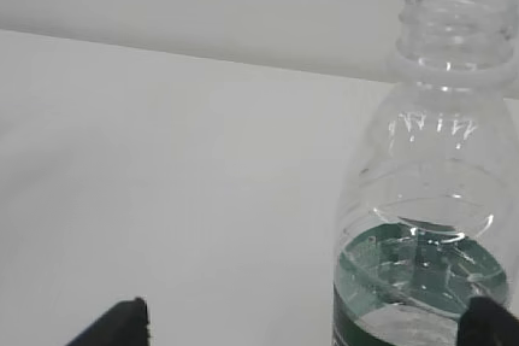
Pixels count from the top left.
[INFO] the bottle at pixel (428, 230) lateral displacement from the gripper axis: 3.7 cm right
[INFO] the bottle at pixel (428, 230) offset from the fingertips along pointing direction: 4.6 cm
